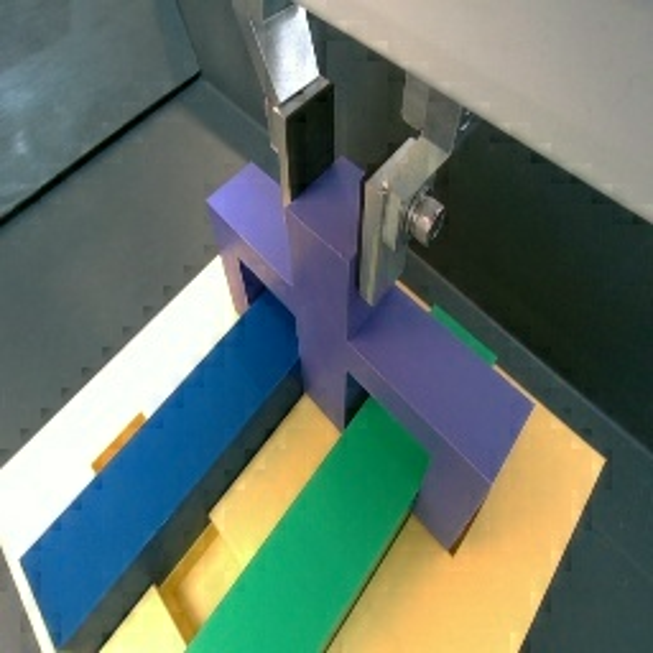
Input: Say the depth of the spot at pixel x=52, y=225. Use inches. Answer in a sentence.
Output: It's about 14.4 in away.
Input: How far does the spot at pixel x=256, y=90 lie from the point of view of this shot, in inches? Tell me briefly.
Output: 15.0 in, roughly.
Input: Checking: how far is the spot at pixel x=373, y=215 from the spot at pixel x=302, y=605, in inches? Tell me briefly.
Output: About 4.6 in apart.
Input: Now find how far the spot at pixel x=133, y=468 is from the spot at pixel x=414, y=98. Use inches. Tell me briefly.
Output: Around 6.4 in.
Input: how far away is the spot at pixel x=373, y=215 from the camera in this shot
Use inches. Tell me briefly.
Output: Around 4.7 in.
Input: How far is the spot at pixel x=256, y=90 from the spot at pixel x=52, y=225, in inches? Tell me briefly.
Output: Somewhere around 8.4 in.
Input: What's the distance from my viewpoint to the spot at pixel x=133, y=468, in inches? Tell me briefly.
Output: 7.1 in.
